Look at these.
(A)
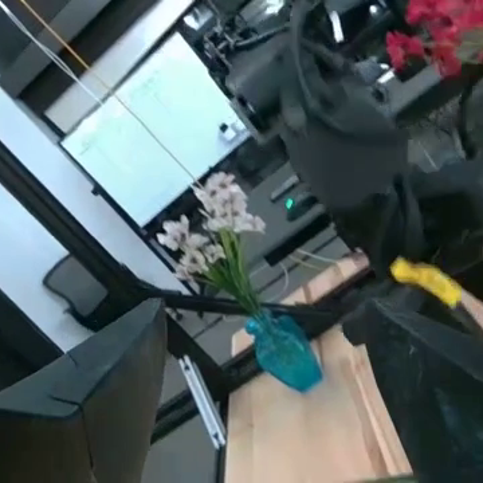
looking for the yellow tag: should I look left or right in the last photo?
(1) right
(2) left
1
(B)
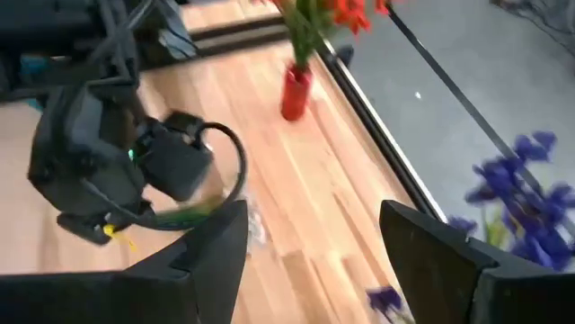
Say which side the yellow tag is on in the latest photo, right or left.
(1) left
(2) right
1
